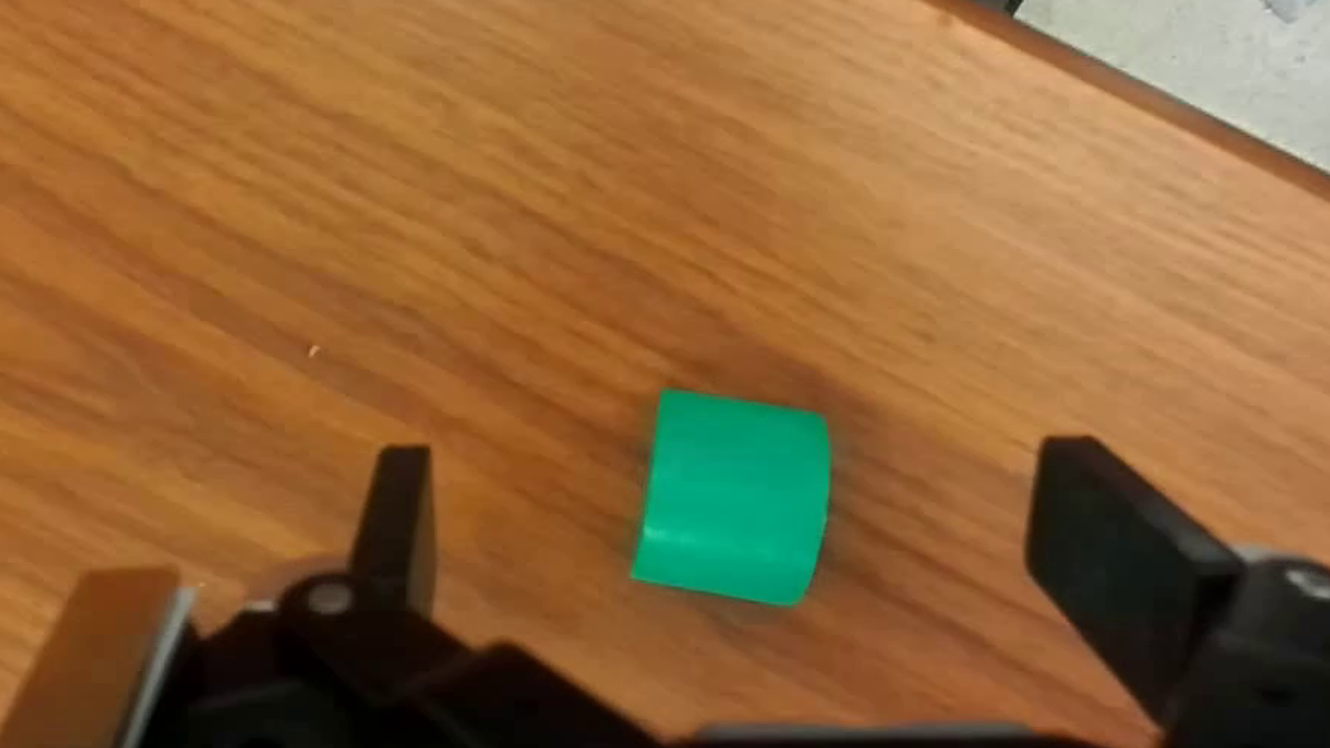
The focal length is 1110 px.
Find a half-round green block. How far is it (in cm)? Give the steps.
Pixel: (732, 498)
Opposite edges: (720, 596), (752, 401)
Size in pixels = √((752 - 720)² + (596 - 401)²) = 198 px
Actual size ≈ 3.4 cm
Distance = focal length · actual size / size in pixels = 1110 · 3.4 / 198 = 19.1 cm
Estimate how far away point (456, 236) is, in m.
0.198
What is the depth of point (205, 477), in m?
0.207
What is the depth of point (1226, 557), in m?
0.118
